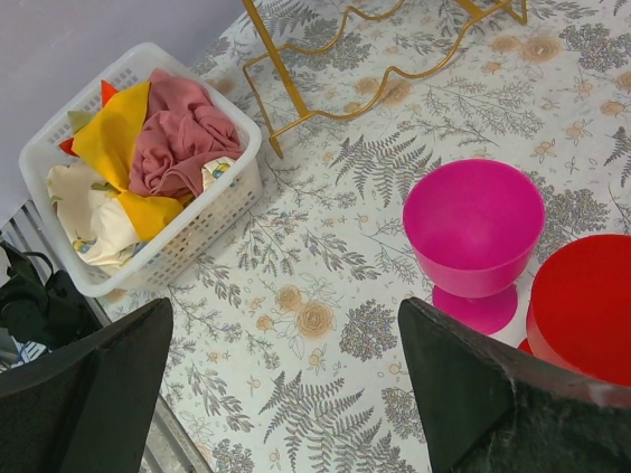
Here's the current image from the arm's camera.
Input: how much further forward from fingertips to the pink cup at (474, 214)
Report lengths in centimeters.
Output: 15.8 cm
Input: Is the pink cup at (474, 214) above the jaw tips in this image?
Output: yes
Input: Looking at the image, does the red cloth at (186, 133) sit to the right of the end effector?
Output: no
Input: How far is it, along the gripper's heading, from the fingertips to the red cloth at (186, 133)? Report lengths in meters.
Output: 0.347 m
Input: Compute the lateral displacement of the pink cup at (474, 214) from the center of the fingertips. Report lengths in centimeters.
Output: 14.5 cm to the right
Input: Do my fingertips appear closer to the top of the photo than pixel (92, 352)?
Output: yes
